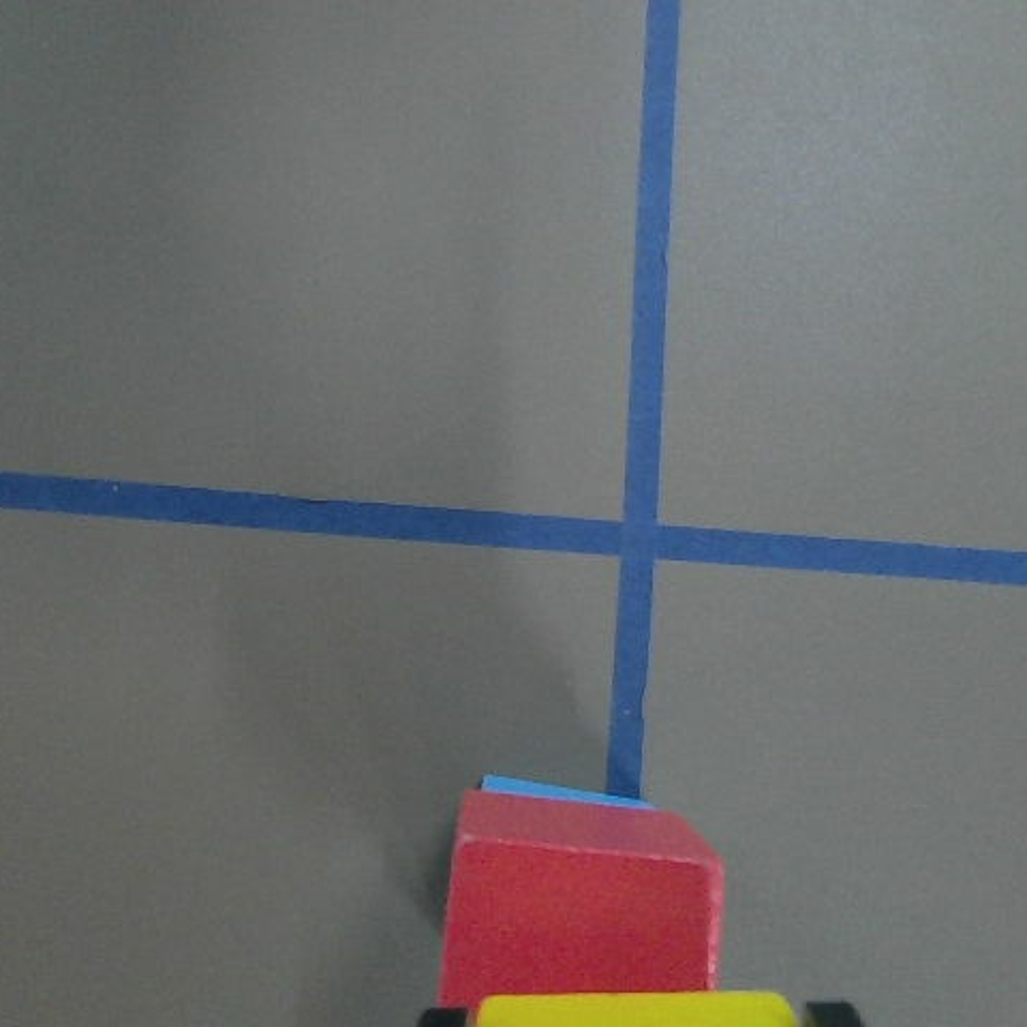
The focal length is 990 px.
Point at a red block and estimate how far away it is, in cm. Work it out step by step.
Location: (574, 897)
Opposite edges: (450, 897), (721, 921)
Size in the image = √((721 - 450)² + (921 - 897)²) = 272 px
True size ≈ 5.4 cm
Distance = focal length × true size / size in the image = 990 × 5.4 / 272 = 19.7 cm
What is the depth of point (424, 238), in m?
0.289
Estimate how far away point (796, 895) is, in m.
0.284
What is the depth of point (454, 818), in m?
0.279
